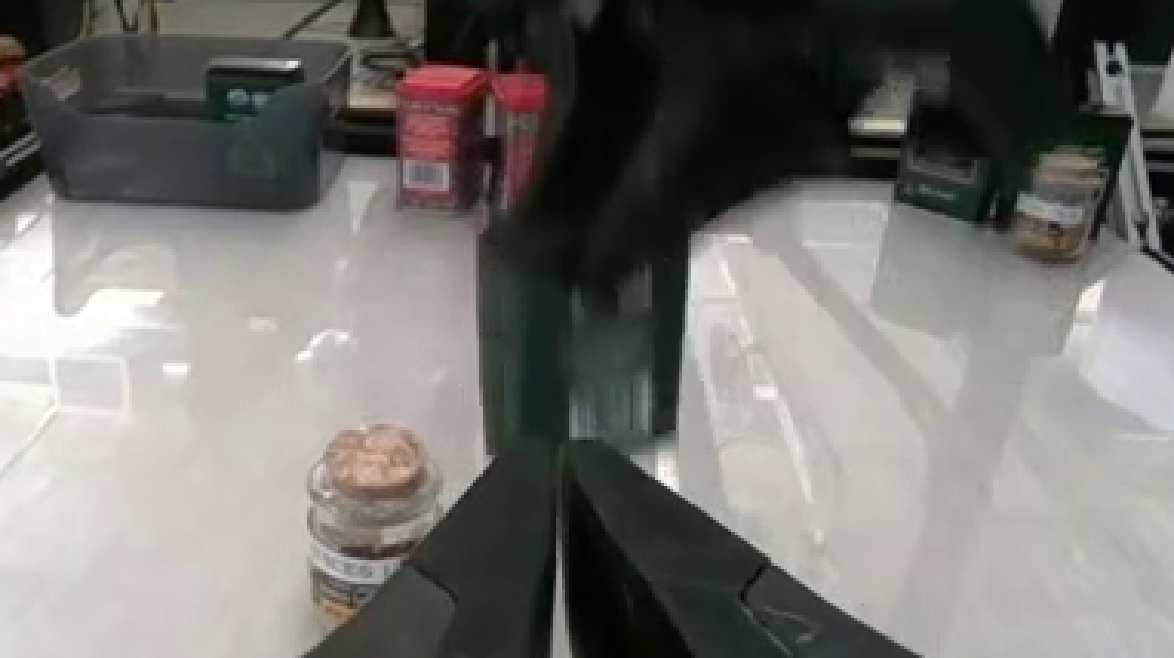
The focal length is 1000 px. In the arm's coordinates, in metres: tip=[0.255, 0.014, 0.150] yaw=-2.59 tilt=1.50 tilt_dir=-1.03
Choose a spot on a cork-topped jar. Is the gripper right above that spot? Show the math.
Cork-topped jar: pixel (373, 481)
Going straight down, the gripper lands: below the picture
Offset right in the picture: about -0.033 m
Offset up in the picture: about 0.143 m
Picture right, in the arm's axes = (cos(yaw), sin(yaw)) = (cos(-2.59), sin(-2.59)) = (-0.852, -0.524)
Picture up, in the arm's axes = (-sin(yaw), cos(yaw)) = (0.524, -0.852)
Move = offset right * picture right + offset up * picture up = -0.033 * (-0.852, -0.524) + 0.143 * (0.524, -0.852) = (0.103, -0.105) m
Goal = tip + move = (0.255, 0.014) + (0.103, -0.105) = (0.358, -0.091) m
Length of the move = sqrt(0.103^2 + (-0.105)^2) = 0.147 m
Lined up (within 0.02 m)? 0.147 >= 0.02, so no
